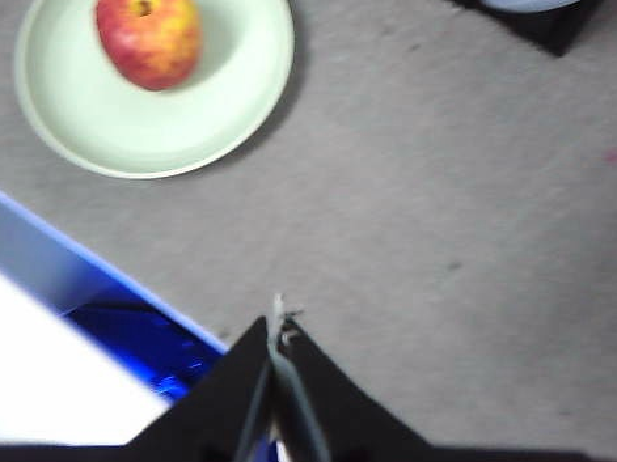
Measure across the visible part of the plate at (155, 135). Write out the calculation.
True size ≈ 20.1 cm
Opposite edges: (16, 52), (291, 52)
Size in pixels = 291 - 16 = 275 px
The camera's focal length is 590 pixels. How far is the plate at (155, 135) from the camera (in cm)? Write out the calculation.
Depth = focal length × true size / size in pixels = 590 × 20.1 / 275 = 43.1 cm
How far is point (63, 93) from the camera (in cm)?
44.0
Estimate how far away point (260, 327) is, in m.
0.120
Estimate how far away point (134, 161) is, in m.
0.422
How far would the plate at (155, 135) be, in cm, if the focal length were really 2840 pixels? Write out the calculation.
Depth = focal length × true size / size in pixels = 2840 × 20.1 / 275 = 207.6 cm
